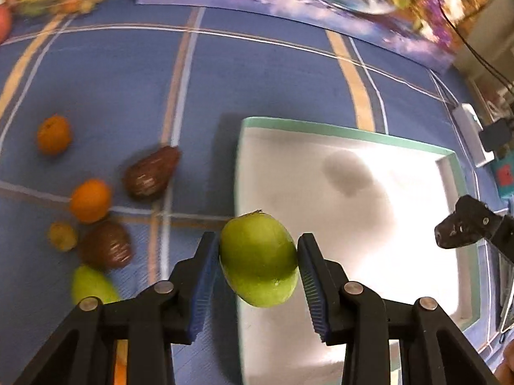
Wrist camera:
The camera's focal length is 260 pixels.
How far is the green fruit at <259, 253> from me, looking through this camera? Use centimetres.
11.0 cm
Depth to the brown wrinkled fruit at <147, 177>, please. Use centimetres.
17.7 cm
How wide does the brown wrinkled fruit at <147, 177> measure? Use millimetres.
29 mm
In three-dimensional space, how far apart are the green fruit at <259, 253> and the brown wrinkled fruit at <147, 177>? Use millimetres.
110 mm
